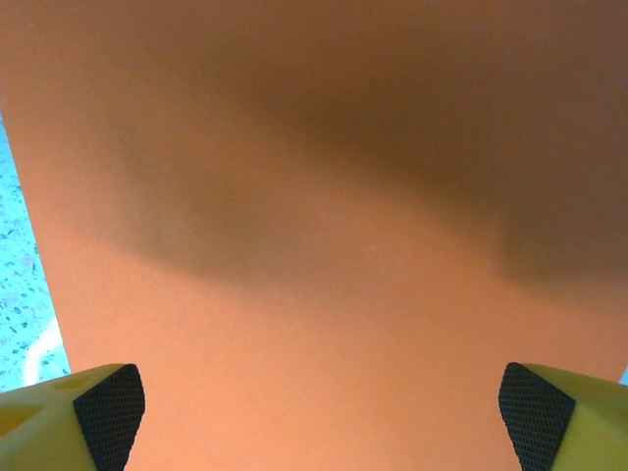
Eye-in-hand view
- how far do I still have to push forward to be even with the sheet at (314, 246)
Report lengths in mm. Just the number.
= 32
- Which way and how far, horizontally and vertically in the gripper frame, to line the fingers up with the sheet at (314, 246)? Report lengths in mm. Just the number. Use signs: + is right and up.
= (-2, 20)
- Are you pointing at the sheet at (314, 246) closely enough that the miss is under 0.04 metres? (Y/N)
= Y
